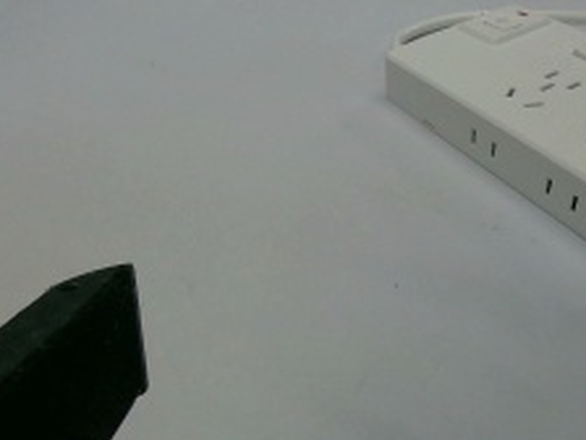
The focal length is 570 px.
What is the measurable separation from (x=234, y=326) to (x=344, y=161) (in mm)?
99

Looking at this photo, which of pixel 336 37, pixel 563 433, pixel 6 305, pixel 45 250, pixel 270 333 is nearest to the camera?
pixel 563 433

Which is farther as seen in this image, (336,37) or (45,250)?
(336,37)

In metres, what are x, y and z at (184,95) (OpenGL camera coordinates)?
(-0.060, 0.070, -0.334)

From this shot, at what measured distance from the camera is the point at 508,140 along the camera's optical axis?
21.9 cm

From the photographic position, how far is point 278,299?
0.20 meters

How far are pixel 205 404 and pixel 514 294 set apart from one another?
0.352ft

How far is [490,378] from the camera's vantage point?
0.540ft

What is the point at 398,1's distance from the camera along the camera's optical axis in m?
0.39

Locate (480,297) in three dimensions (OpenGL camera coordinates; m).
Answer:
(0.064, -0.026, -0.188)

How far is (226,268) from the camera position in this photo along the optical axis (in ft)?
0.73

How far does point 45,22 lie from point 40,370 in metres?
0.45

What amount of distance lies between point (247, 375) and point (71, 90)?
0.824 ft

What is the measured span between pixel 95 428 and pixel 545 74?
0.23m

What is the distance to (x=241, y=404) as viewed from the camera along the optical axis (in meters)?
0.17

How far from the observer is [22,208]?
27.5 centimetres

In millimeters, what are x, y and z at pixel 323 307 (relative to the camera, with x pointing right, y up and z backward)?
(11, -31, -197)

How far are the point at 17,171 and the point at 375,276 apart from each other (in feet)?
0.65

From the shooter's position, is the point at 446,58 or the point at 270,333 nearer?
the point at 270,333

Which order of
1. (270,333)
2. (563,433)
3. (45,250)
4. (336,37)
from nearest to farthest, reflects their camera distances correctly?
1. (563,433)
2. (270,333)
3. (45,250)
4. (336,37)

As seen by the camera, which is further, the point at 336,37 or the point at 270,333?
the point at 336,37

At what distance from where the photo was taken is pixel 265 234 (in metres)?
0.23

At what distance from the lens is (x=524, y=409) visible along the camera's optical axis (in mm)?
155
